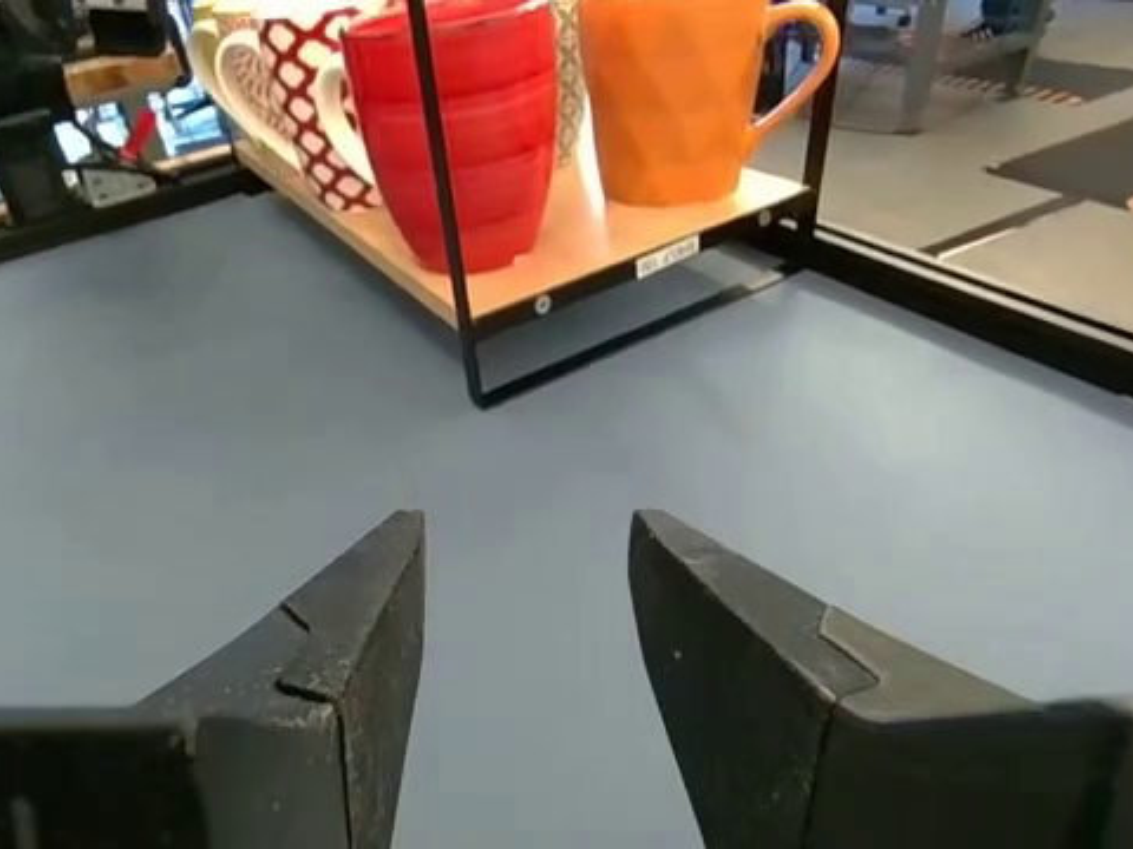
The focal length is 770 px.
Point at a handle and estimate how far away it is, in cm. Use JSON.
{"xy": [326, 104], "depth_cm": 38.3}
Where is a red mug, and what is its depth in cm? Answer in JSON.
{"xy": [489, 34], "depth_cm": 27.6}
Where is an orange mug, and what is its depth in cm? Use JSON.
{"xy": [673, 50], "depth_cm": 32.8}
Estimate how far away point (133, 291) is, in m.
0.51
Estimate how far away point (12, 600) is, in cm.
27.9
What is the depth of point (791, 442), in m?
0.29
